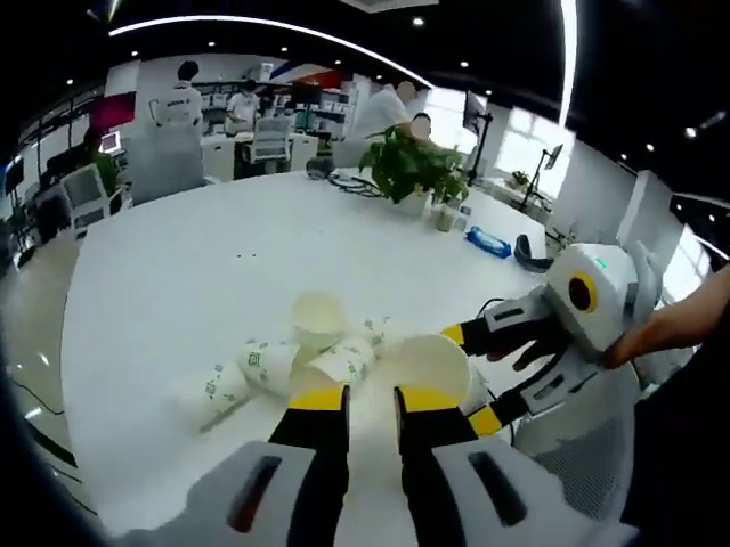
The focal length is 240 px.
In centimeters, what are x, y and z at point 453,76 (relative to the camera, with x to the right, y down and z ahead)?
(176.4, -421.2, 364.3)

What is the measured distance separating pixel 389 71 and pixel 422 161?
572.1 cm

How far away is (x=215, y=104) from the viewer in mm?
2964

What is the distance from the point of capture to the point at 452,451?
0.169 ft

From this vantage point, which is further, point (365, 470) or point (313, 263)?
point (313, 263)

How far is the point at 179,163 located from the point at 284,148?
1.97 metres

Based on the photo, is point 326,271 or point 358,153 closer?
point 326,271

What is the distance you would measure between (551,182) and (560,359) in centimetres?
534.0

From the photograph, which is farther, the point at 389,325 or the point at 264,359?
the point at 389,325

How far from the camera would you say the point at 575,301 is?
11.6cm

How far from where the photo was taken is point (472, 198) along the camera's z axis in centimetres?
145.9

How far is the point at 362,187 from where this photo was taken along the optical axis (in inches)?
40.80

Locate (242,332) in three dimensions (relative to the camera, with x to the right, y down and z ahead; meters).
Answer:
(-0.196, 0.089, 0.324)

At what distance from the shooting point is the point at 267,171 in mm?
2680

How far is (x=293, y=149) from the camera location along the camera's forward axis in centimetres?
273.0

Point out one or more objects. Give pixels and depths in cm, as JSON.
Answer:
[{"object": "white table", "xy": [194, 274], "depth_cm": 38.9}, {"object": "potted plant", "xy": [412, 165], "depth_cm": 68.1}, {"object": "loose cups", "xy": [286, 365], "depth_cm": 23.4}]

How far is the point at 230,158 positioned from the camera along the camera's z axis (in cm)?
215.6

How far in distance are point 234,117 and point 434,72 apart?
4163 mm
